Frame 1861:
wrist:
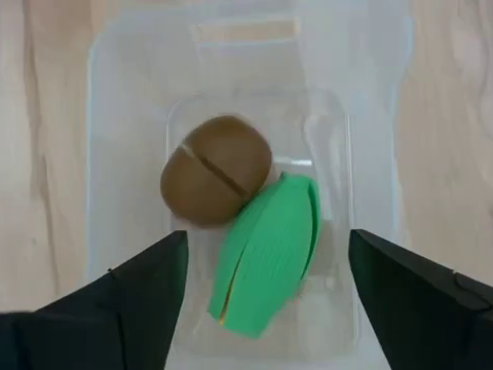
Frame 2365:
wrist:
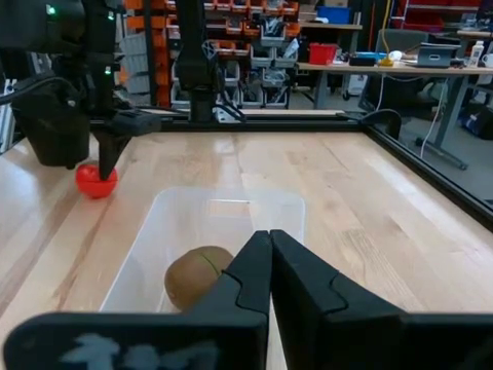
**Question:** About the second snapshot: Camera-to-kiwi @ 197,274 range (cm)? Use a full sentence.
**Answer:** The scene depth at the kiwi @ 197,274 is 27.4 cm.

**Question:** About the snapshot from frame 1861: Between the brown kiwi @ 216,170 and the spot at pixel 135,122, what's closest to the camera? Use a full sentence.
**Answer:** Between the brown kiwi @ 216,170 and the spot at pixel 135,122, the lens is nearest to the brown kiwi @ 216,170.

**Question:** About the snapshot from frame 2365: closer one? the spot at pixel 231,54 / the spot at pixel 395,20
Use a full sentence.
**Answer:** Between the spot at pixel 231,54 and the spot at pixel 395,20, the lens is nearest to the spot at pixel 231,54.

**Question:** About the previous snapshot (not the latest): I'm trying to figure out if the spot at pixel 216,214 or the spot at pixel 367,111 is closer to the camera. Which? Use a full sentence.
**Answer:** Between the spot at pixel 216,214 and the spot at pixel 367,111, the one more in the foreground is the spot at pixel 216,214.

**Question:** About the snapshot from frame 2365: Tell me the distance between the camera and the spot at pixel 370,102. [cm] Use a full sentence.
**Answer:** The range from the camera to the spot at pixel 370,102 is 290.1 cm.

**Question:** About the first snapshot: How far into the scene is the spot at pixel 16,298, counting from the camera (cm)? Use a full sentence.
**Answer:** The spot at pixel 16,298 is at a depth of 22.6 cm.

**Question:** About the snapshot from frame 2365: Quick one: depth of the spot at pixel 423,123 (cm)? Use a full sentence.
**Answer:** The spot at pixel 423,123 appears at a camera distance of 351.7 cm.

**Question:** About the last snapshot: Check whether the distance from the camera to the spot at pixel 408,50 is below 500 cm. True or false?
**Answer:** true

